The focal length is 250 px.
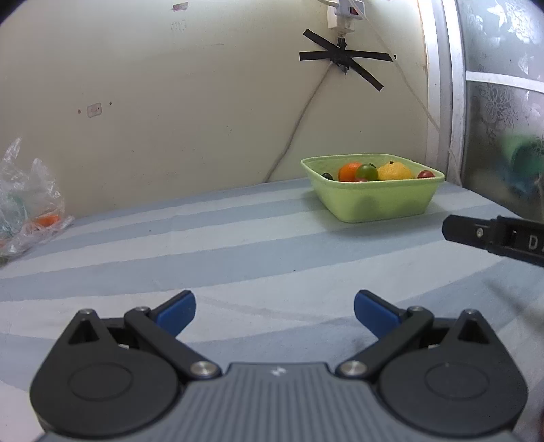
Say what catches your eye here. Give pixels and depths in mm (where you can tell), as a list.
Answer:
- light green basket (380, 204): 279 mm
- green tomato (368, 172): 296 mm
- crumpled clear plastic bag (27, 201)
- yellow lemon (394, 171): 289 mm

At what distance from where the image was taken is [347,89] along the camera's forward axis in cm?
46.2

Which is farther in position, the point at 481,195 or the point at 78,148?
the point at 481,195

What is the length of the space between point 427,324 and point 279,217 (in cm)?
26.7

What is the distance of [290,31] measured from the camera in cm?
38.4

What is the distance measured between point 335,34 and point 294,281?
504 millimetres

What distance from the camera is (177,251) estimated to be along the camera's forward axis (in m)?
0.273

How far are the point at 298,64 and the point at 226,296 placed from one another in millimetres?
453

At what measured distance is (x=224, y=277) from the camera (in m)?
0.225

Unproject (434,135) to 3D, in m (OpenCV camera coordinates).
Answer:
(0.403, -0.252, 0.526)

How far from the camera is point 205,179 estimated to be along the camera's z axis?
49.2 centimetres

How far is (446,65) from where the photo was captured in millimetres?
417

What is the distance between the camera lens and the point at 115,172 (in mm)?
436

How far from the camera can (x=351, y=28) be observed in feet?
1.214

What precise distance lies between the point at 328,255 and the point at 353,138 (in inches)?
14.91

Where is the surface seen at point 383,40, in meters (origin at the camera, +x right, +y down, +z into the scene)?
(0.242, -0.442, 0.417)

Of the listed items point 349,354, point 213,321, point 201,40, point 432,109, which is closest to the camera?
point 349,354

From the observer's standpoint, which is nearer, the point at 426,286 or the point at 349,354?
the point at 349,354
